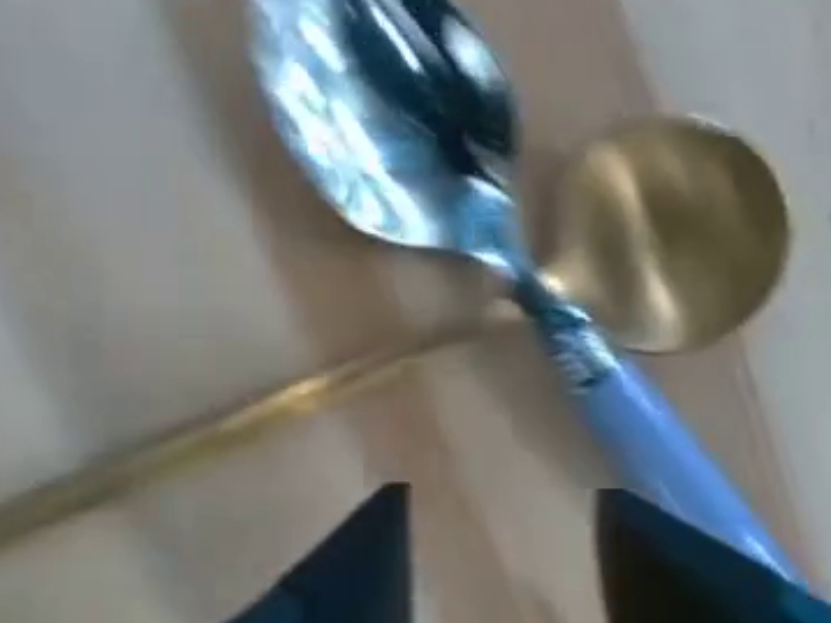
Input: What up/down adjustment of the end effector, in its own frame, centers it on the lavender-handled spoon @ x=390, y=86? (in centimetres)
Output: 5.9 cm up.
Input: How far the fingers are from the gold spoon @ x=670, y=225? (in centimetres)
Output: Approximately 6.1 cm.
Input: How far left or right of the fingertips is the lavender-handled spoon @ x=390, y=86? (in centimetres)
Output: 2.1 cm left.
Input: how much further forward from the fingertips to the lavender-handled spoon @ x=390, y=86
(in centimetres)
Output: Approximately 3.9 cm.
